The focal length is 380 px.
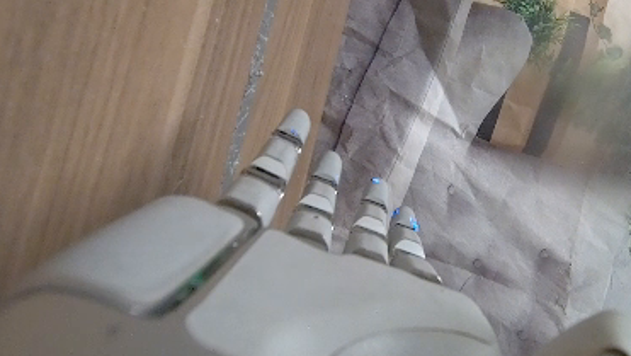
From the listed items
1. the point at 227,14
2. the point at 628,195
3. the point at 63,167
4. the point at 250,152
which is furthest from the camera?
the point at 628,195

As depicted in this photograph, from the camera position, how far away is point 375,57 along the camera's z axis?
536 millimetres

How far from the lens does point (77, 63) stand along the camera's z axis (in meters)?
0.148

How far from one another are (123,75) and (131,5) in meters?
0.025

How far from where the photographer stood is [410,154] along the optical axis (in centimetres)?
51.8

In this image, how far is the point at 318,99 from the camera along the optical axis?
483mm

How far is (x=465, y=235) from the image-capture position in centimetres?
50.2

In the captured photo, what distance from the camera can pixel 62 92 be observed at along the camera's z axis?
5.72 inches

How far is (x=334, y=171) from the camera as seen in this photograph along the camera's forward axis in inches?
7.34

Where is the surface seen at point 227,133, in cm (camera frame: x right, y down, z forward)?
(-5.4, -2.7, 26.7)

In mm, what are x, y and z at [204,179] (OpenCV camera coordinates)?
(-65, 1, 257)

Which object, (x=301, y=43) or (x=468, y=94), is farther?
(x=468, y=94)

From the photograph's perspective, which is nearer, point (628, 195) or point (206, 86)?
point (206, 86)

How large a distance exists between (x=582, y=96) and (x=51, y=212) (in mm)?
556

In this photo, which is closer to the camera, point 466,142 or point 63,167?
point 63,167

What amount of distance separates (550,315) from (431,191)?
0.750ft

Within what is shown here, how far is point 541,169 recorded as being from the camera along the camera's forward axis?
49.7cm

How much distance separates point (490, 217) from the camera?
50.1 cm

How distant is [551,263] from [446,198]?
0.174 m

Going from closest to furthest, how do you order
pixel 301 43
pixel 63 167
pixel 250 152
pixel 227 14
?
pixel 63 167, pixel 227 14, pixel 250 152, pixel 301 43

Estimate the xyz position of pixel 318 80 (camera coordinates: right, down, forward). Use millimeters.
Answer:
(8, -107, 460)

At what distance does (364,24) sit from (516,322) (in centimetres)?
43.8

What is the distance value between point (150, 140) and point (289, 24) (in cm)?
17.2
